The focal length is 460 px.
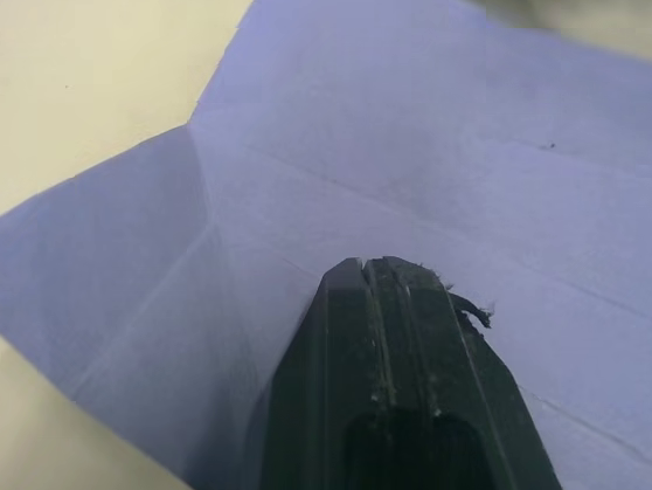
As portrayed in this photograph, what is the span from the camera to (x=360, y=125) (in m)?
0.115

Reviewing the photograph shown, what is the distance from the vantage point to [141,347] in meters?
0.082

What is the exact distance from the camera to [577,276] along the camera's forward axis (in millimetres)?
97

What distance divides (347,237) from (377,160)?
0.022 m

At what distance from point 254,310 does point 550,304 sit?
6.2cm

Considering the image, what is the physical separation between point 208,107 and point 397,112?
0.048 m

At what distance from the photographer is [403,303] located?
0.070 m

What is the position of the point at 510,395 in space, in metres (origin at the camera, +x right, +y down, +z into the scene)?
(0.025, 0.020, 0.062)

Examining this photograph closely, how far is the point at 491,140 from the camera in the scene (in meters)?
0.112

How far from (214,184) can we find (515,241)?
71mm

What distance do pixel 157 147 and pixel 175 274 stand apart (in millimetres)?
32

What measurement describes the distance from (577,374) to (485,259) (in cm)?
2.9

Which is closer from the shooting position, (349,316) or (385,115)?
(349,316)

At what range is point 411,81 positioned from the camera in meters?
0.119

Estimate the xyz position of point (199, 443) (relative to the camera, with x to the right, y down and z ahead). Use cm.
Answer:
(-2.1, 3.3, 7.8)

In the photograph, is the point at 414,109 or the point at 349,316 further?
the point at 414,109

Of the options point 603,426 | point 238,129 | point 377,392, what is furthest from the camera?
point 238,129

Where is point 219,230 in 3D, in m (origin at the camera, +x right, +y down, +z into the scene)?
(-0.024, -0.003, 0.105)

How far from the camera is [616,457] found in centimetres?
7.9

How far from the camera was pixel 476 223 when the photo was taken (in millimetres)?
105

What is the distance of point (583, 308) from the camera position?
9.4cm

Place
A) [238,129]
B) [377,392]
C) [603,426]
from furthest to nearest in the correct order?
[238,129], [603,426], [377,392]

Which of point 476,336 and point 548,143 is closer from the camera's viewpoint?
point 476,336
